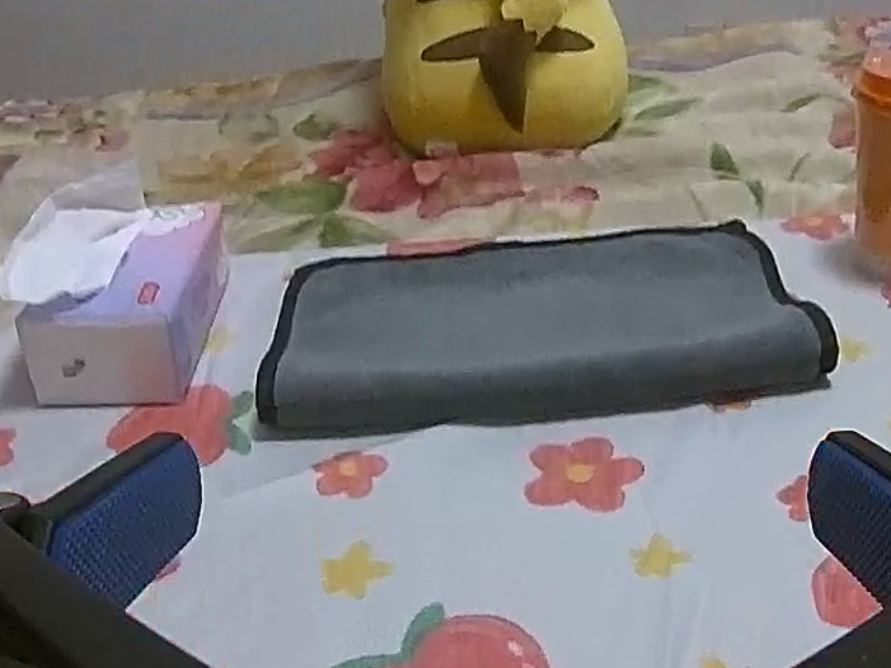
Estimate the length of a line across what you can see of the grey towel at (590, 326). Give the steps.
Physical span ≈ 30.1 cm
Edge pixels: (263, 356), (818, 306)
Span in pixels = √((818 − 263)² + (356 − 306)²) = 557 px
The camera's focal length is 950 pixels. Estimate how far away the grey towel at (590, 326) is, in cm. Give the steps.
Distance = focal length × physical span ÷ span in pixels = 950 × 30.1 ÷ 557 = 51.3 cm
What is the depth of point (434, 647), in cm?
33.0
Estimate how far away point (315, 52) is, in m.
1.847
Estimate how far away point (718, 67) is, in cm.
107.1
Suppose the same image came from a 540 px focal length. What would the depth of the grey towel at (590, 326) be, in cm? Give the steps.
Distance = focal length × physical span ÷ span in pixels = 540 × 30.1 ÷ 557 = 29.2 cm
